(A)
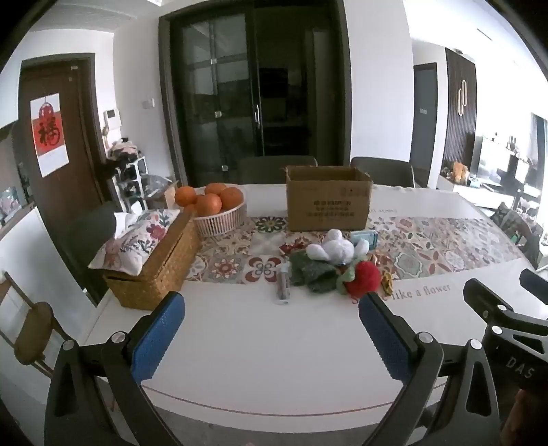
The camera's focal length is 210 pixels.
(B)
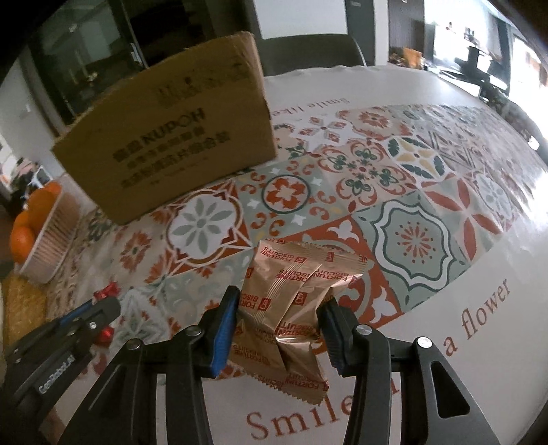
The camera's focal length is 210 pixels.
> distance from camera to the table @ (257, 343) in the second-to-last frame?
I'd estimate 32.9 cm.
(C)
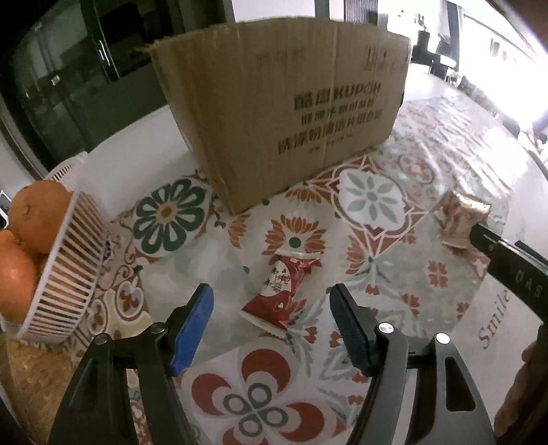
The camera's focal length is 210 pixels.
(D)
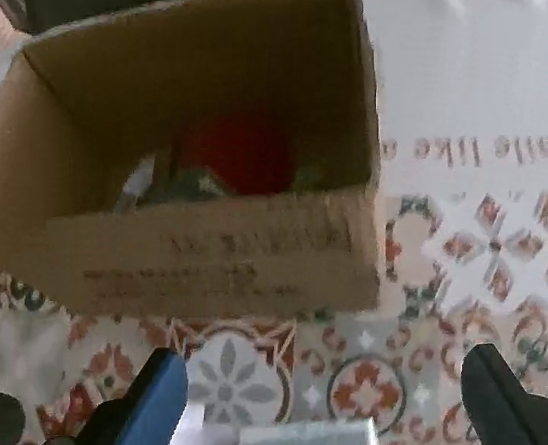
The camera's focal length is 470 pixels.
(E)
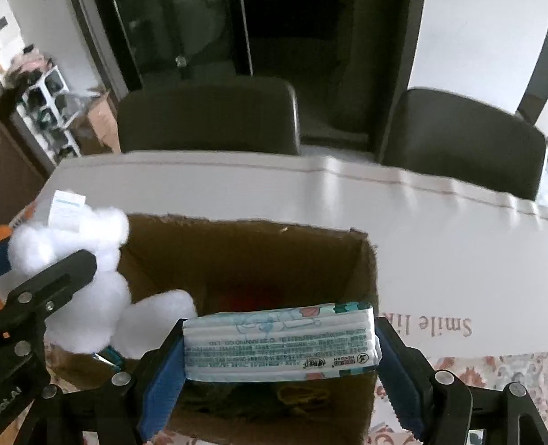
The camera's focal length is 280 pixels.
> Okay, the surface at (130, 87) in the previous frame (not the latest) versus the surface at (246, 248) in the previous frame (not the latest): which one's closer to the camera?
The surface at (246, 248) in the previous frame (not the latest) is closer to the camera.
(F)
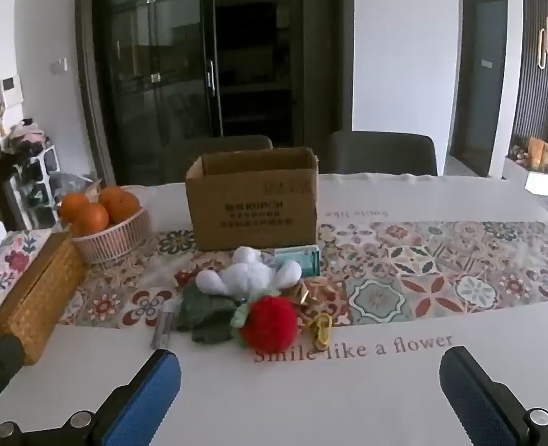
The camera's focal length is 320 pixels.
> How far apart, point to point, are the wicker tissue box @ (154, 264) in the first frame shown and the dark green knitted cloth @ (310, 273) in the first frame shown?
Just about 31.8 cm.
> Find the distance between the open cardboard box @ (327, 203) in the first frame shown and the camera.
It's 54.4 cm away.
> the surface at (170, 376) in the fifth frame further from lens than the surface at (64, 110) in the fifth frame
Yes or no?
no
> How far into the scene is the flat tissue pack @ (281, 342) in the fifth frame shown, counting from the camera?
Roughly 8.8 cm.
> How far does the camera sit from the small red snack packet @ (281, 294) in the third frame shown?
Close to 13.4 cm.
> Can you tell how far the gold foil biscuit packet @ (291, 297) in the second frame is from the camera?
Estimated at 9.3 cm.
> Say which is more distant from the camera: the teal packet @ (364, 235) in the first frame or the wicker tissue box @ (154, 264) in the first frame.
the teal packet
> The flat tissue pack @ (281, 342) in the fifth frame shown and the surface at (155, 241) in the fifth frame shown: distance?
Roughly 18.7 cm in a straight line.
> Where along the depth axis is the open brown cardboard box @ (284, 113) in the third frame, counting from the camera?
Depth: 12.7 cm.
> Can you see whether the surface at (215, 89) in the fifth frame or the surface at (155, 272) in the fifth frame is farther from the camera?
The surface at (215, 89) in the fifth frame is deeper.
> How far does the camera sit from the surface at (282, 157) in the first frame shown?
I'd estimate 91.1 cm.
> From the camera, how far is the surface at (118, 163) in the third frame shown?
Approximately 27.5 cm.
